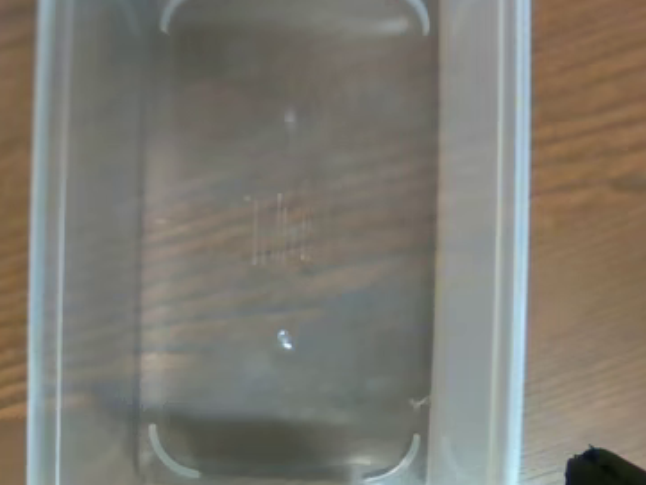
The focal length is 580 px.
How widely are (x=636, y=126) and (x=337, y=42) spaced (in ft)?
0.55

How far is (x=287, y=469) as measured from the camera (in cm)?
31.0

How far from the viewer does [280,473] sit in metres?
0.31

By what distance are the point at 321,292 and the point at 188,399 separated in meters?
0.09

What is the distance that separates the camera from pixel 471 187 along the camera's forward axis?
0.32 m

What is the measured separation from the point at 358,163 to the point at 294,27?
0.08 metres

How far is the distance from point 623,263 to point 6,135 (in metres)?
0.35

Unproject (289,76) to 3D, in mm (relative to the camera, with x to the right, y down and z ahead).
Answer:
(-19, -91, 323)

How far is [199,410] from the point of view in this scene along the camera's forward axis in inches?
12.27

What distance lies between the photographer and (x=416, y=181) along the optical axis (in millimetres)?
320

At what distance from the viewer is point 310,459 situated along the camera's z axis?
12.24 inches

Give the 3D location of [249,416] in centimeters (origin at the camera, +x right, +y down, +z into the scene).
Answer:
(-4.1, 9.5, 31.2)

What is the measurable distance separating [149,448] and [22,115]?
0.656 ft

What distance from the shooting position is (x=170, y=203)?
319 mm

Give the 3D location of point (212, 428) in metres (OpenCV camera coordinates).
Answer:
(-0.061, 0.102, 0.311)

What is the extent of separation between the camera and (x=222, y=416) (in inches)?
12.27

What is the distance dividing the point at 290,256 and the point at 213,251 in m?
0.04

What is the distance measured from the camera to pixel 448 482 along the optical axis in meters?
0.31
